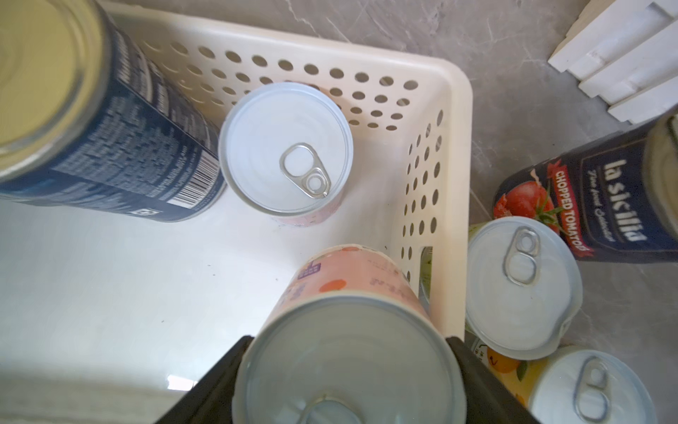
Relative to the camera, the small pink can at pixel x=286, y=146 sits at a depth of 13.8 cm.
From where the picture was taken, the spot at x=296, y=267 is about 18.8 cm away.
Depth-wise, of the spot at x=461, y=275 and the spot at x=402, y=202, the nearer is the spot at x=461, y=275.
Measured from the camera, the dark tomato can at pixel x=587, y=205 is 13.0 cm away.
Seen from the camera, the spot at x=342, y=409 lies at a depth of 7.4 cm.
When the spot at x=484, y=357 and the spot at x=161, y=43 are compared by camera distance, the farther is the spot at x=484, y=357.
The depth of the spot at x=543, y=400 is 13.1 cm.
